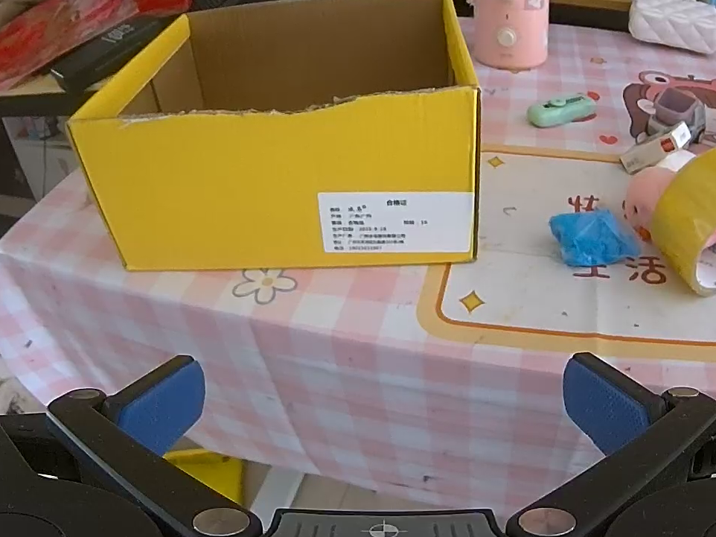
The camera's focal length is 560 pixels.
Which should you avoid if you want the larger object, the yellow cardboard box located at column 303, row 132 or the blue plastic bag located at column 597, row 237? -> the blue plastic bag
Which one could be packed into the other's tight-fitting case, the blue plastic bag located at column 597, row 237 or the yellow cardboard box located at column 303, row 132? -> the blue plastic bag
